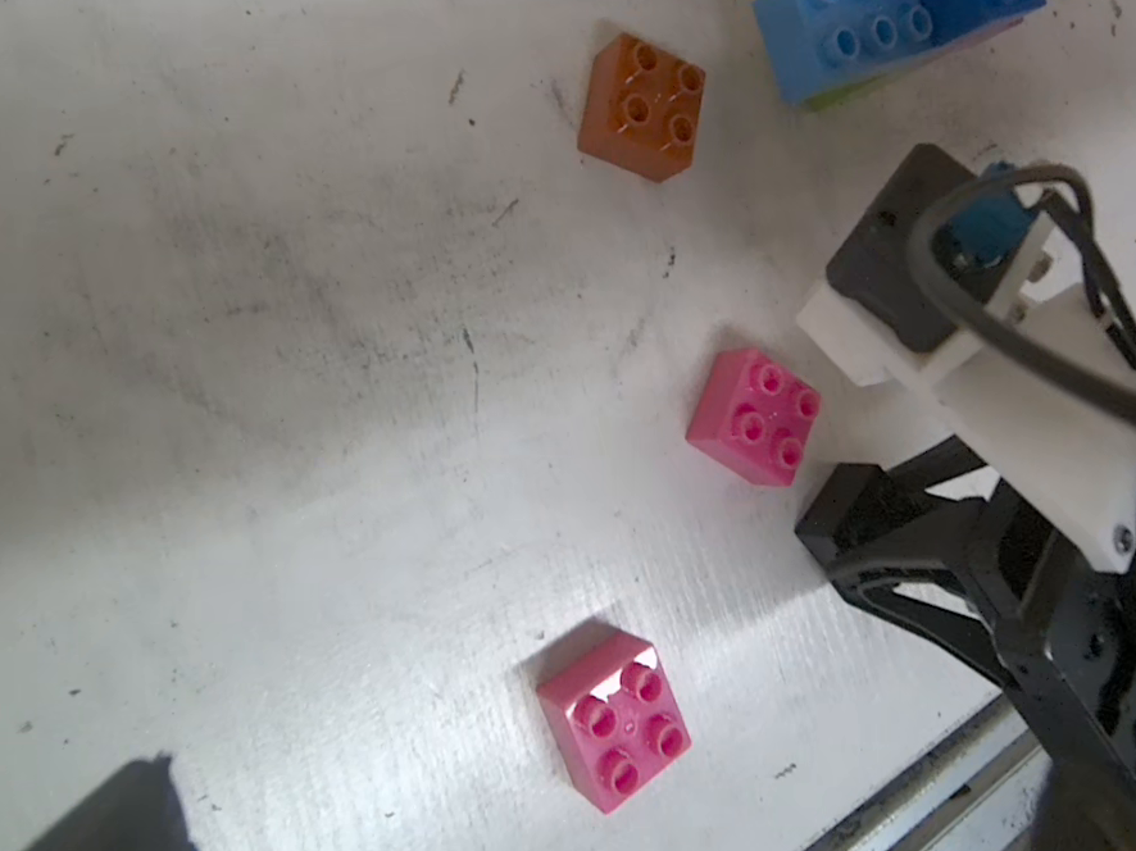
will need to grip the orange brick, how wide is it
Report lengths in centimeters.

Somewhere near 3.5 cm.

